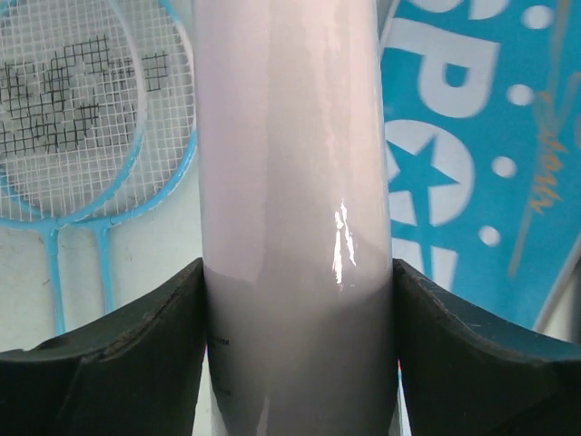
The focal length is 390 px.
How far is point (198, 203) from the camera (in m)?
0.349
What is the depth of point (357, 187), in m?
0.116
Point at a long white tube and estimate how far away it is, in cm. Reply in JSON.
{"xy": [302, 361], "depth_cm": 11.0}
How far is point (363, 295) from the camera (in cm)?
11.6
